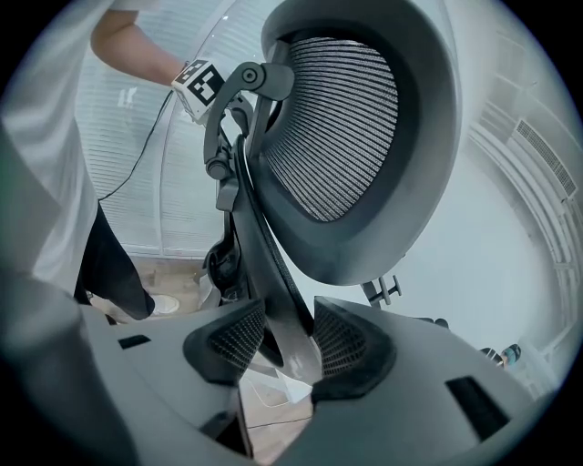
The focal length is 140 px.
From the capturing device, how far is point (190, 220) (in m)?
0.79

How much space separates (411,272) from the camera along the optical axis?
1.48m

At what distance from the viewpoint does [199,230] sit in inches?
34.87

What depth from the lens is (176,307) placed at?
0.75 m

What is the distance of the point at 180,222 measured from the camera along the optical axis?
76.4 centimetres

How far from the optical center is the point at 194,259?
111.4 cm

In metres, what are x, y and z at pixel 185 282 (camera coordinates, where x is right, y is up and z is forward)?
(-0.876, -0.427, 0.922)

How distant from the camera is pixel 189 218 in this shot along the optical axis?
2.545ft

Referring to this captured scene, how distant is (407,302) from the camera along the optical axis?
4.686ft

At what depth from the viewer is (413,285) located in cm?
143.3

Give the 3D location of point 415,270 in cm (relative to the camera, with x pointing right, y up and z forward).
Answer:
(166.3, -54.1, 144.5)
